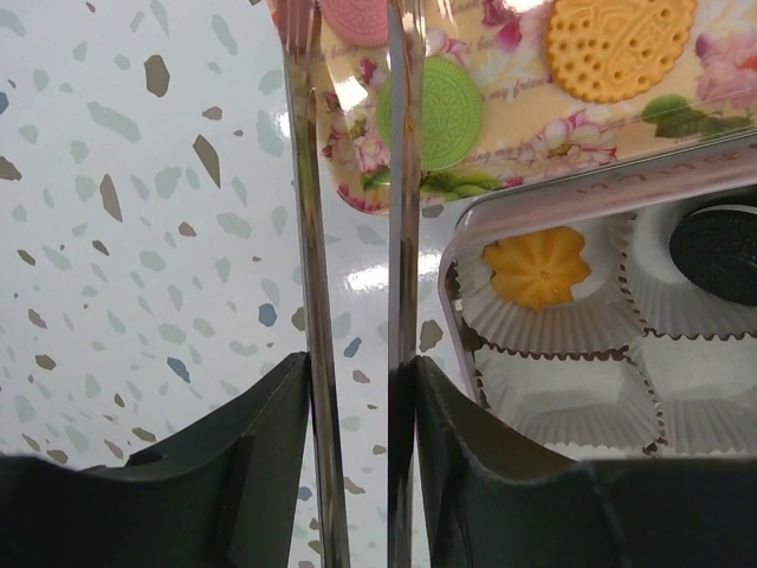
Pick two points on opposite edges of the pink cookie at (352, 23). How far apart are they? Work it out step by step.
True size: about 2.5 cm
Endpoints: (328, 23), (387, 23)
Size in the image = 387 - 328 = 59 px
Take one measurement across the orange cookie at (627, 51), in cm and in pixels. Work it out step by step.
True size: about 4.4 cm
Endpoints: (547, 51), (683, 51)
Size in the image = 683 - 547 = 136 px
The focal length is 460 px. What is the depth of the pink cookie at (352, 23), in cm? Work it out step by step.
Depth = focal length * true size / size in the image = 460 * 2.5 / 59 = 19.5 cm
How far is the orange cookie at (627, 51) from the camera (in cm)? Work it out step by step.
Depth = focal length * true size / size in the image = 460 * 4.4 / 136 = 14.9 cm
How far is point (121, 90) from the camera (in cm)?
23.3
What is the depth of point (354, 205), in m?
0.206
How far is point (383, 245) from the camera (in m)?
0.231
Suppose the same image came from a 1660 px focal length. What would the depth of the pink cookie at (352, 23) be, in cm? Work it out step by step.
Depth = focal length * true size / size in the image = 1660 * 2.5 / 59 = 70.3 cm
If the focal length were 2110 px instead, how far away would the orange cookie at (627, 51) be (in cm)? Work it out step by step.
Depth = focal length * true size / size in the image = 2110 * 4.4 / 136 = 68.3 cm
